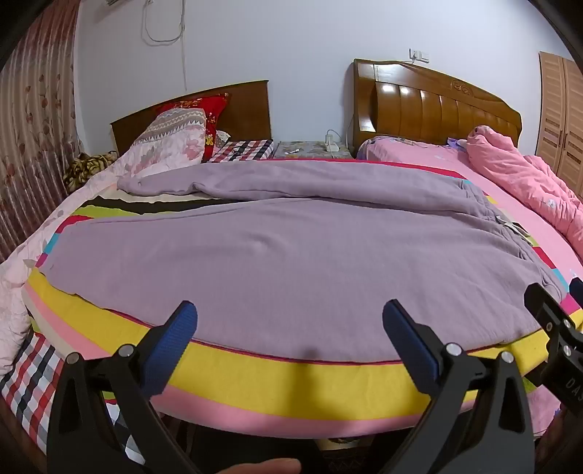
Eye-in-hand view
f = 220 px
4 inches: is the purple pants at (292,255) farther than that from the camera? (Y/N)

Y

Calculate the distance from the striped mat at (299,379) to the purple pants at (292,255). (in inches)

5.5 inches

depth of the spot at (294,142)
(in inches)

58.3 inches

The spot at (137,168) is how far from the spot at (368,89), in inches?

60.4 inches

